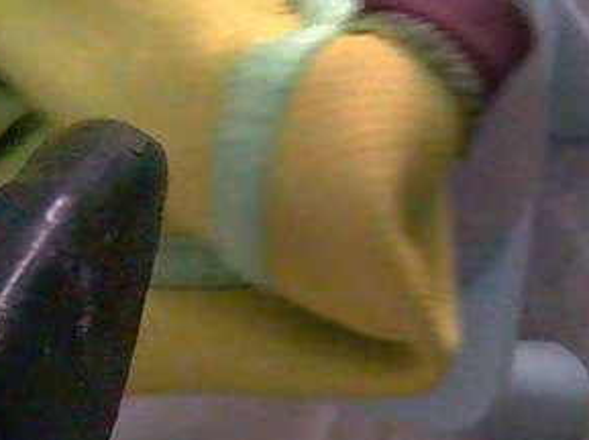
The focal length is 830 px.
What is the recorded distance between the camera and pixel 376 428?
74.5 cm

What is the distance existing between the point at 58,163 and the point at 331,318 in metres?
0.053

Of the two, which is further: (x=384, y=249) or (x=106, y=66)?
(x=106, y=66)

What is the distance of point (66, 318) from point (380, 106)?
0.182 ft

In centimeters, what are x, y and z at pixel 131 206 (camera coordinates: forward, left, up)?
(8.9, 1.7, 0.2)

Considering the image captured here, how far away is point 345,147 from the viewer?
0.112 m

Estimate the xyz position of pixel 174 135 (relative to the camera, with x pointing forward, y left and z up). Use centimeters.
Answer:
(12.7, 1.8, 1.3)

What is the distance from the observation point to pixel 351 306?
11.9cm

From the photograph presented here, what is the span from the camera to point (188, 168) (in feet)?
0.408

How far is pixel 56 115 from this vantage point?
14.8 centimetres

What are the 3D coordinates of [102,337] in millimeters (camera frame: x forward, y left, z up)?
(81, 18, -11)

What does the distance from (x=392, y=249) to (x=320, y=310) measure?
0.018m

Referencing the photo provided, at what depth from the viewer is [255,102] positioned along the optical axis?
0.118 m

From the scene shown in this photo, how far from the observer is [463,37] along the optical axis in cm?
11.8

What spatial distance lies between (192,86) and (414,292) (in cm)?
4.7

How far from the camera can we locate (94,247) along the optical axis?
7.9 centimetres

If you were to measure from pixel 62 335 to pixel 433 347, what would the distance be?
0.060 metres

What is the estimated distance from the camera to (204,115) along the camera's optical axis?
0.405ft
